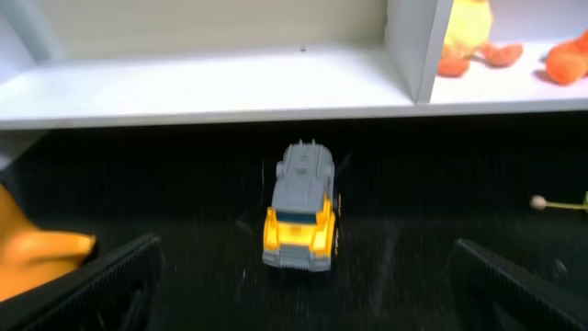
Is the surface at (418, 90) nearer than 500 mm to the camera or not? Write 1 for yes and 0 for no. 1
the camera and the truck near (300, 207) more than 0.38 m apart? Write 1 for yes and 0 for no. 0
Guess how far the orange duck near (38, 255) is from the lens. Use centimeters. 21.3
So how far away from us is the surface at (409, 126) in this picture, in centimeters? 43.2
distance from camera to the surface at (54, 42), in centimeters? 46.6
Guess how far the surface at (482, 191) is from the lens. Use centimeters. 32.2
